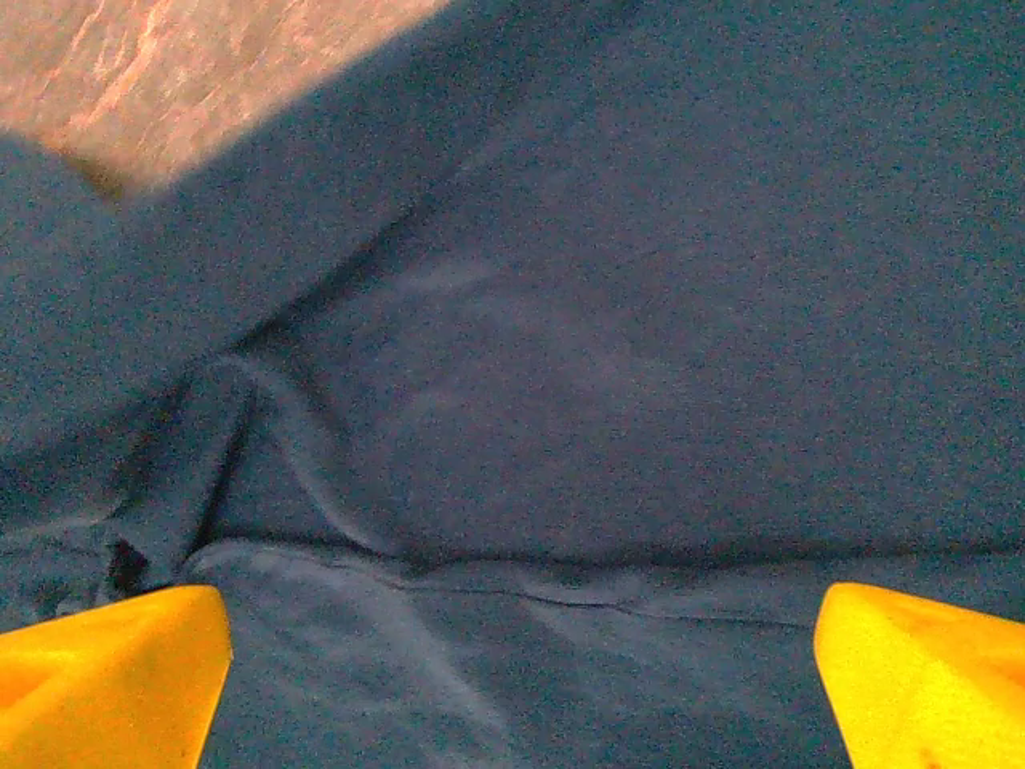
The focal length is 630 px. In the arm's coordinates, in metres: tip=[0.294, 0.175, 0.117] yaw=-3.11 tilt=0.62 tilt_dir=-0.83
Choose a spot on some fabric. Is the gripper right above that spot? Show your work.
Fabric: at (588, 335)
Going straight down, the gripper lands at: (664, 501)
Offset right in the picture ≈ -0.022 m
Offset up in the picture ≈ 0.049 m
Picture right, in the arm's axes = (cos(yaw), sin(yaw)) = (cos(-3.11), sin(-3.11)) = (-1.000, -0.032)
Picture up, in the arm's axes = (-sin(yaw), cos(yaw)) = (0.032, -1.000)
Move = offset right × picture right + offset up × picture up = -0.022 × (-1.000, -0.032) + 0.049 × (0.032, -1.000) = (0.024, -0.048) m
Goal = tip + move = (0.294, 0.175) + (0.024, -0.048) = (0.318, 0.127) m
Length of the move = √(0.024² + (-0.048)²) = 0.054 m
Lined up (within 0.02 m)? 0.054 ≥ 0.02, so no
